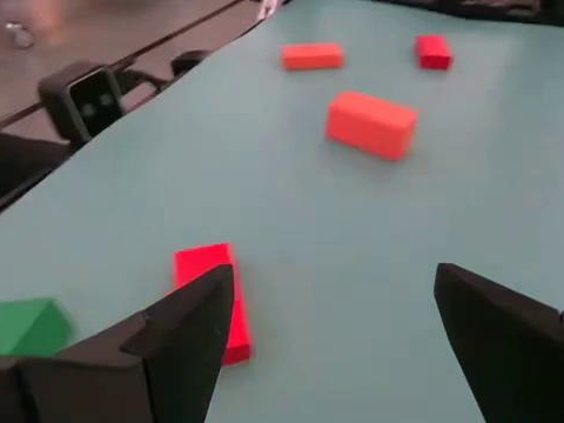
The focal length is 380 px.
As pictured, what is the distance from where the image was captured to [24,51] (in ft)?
8.224

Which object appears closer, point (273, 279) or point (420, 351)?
point (420, 351)

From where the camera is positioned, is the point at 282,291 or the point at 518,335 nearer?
the point at 518,335

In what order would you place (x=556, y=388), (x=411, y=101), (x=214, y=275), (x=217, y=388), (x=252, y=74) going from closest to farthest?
(x=556, y=388)
(x=214, y=275)
(x=217, y=388)
(x=411, y=101)
(x=252, y=74)

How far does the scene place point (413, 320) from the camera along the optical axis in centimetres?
17.8

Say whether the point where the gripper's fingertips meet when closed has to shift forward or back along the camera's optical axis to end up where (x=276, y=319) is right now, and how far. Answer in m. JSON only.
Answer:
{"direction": "forward", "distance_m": 0.071}

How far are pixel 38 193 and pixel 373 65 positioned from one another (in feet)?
1.043

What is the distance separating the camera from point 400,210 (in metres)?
0.234

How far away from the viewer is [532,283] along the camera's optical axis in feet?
0.633

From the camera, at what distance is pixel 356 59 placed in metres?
0.398

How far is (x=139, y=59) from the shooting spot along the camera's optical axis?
240.4 centimetres

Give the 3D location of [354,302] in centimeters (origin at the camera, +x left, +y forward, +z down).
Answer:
(-3.6, 18.6, 4.5)

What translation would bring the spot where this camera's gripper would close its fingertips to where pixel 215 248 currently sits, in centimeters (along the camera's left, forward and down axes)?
(4.6, 6.8, -0.2)

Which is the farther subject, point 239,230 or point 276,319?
point 239,230

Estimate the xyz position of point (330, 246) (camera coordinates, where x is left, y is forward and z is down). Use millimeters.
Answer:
(-27, 213, 19)

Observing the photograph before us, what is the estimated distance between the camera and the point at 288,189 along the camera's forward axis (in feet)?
0.816

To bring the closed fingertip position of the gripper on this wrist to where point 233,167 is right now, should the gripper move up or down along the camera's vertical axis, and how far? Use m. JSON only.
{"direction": "up", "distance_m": 0.050}

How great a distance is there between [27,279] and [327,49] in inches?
12.68

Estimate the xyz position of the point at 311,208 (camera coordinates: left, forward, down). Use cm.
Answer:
(-1.9, 23.6, -0.2)

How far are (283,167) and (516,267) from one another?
154 millimetres

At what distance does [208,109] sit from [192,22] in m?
2.933

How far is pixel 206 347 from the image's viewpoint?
8.3 cm

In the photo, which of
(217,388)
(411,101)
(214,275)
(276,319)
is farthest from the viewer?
(411,101)

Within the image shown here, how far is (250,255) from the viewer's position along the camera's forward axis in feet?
0.683

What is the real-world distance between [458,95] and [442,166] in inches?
4.61

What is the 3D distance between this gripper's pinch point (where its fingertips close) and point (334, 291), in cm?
8.6

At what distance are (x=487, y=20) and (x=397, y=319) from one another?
48.4cm
